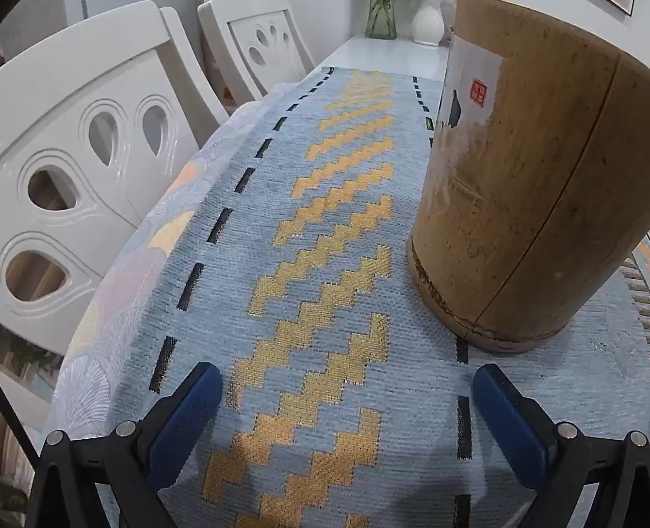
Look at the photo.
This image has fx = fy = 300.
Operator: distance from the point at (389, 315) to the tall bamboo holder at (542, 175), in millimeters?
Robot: 84 millimeters
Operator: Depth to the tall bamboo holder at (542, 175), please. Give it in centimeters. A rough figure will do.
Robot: 6 centimeters
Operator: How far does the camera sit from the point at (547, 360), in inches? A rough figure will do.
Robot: 4 inches
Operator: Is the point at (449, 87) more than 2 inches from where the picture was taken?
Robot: Yes
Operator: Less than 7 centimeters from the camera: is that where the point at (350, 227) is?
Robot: No
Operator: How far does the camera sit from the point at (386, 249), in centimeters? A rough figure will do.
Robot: 14 centimeters
